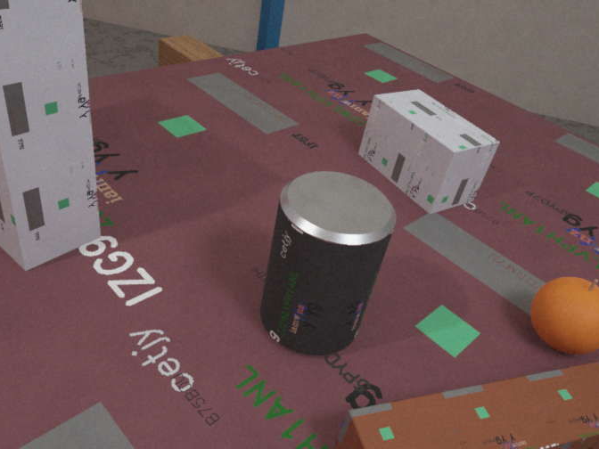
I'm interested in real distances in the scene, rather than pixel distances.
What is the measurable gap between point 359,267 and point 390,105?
0.278 m

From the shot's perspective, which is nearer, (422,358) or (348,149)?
(422,358)

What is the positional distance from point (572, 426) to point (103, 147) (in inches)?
18.16

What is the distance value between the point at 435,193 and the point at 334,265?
0.794 ft

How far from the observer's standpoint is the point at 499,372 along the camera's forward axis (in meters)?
0.383

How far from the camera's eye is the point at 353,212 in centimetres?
32.0

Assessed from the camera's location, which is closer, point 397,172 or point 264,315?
point 264,315

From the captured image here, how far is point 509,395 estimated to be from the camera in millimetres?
319

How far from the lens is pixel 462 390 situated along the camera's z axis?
316mm

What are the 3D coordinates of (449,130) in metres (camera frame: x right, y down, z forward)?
(0.149, -0.093, 0.520)

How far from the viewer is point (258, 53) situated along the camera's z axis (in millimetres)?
794

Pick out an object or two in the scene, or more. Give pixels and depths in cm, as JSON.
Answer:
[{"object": "box", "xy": [426, 149], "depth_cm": 51.4}, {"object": "can", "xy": [324, 261], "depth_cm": 31.0}]

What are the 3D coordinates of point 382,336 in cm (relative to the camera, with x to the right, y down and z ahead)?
(6.2, 8.3, 39.3)

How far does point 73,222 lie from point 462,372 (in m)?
0.305

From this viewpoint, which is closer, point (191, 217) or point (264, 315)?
point (264, 315)

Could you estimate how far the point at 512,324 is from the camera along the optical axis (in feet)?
1.395

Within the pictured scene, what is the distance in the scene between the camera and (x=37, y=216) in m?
0.369

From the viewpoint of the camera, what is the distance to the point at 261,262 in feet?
1.425
